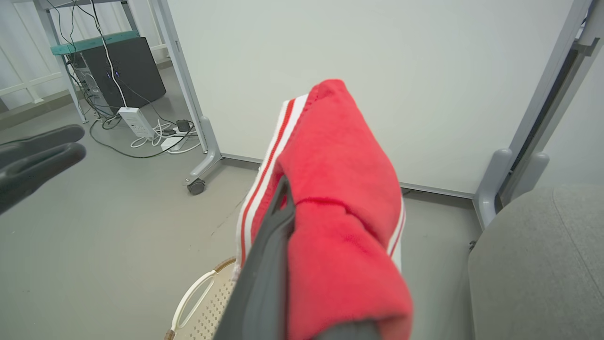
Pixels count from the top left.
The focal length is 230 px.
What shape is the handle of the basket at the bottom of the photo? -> The handle is a curved arc.
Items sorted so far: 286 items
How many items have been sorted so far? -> So far, 286 items have been sorted.
is the spot at 130,186 nearer to camera compared to the black computer tower seen at 127,71
Write 1 for yes and 0 for no. -> 1
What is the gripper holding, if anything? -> A red cloth with white stripes
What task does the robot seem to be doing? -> It seems to be moving a piece of fabric to or from a laundry basket.
